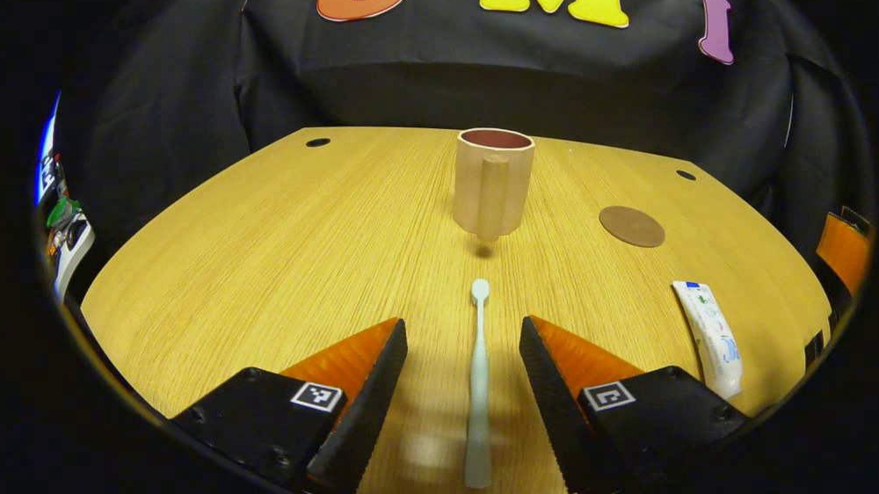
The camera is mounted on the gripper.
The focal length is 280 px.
Input: Find the true width of the beige cup. No need to be exact.
Output: 7 cm
Input: between the round brown coaster and the pale toothbrush which is further from camera
Output: The round brown coaster
Input: Which is the far one, the wooden desktop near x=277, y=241 or the beige cup?
Output: The wooden desktop
